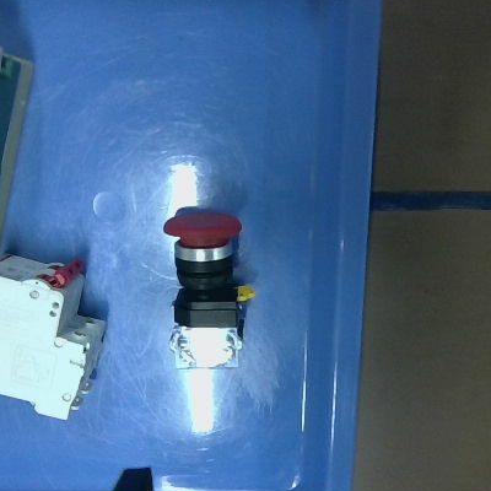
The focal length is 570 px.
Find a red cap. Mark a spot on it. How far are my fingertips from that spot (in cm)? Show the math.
Where the fingertips would meet: at (322, 477), depth ≈ 16.0 cm
Red cap: at (199, 228), depth ≈ 26.9 cm
Forward = object depth - fingertip depth = 26.9 - 16.0 = 10.9 cm
Right of the fingertips ≈ -5.0 cm
Down from the fingertips ≈ -7.9 cm
Total distance = √(forward² + right² + down²) = √(10.9² + (-5.0)² + (-7.9)²) = 14.4 cm
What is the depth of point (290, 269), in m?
0.309
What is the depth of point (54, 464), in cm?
33.3
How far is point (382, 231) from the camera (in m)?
0.307
